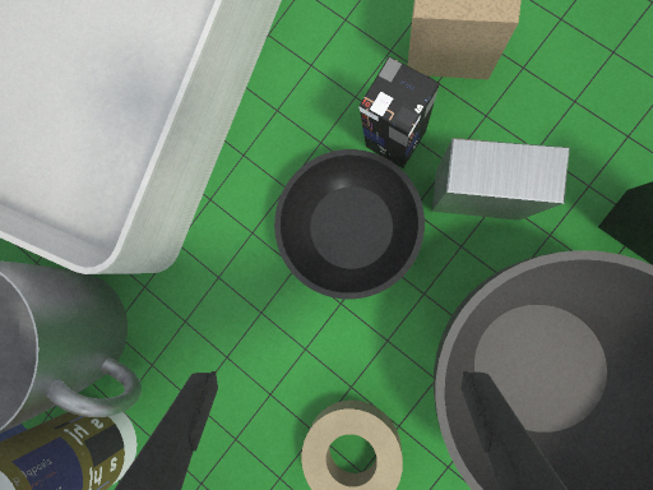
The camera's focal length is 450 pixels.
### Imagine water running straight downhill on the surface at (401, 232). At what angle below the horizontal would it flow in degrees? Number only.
44

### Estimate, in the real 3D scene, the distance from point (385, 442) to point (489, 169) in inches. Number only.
6.9

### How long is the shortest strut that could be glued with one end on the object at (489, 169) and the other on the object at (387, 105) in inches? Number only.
0.8

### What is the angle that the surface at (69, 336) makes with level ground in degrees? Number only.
87

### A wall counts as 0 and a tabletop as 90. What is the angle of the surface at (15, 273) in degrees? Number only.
2

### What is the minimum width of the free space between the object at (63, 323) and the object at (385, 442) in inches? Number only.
4.2

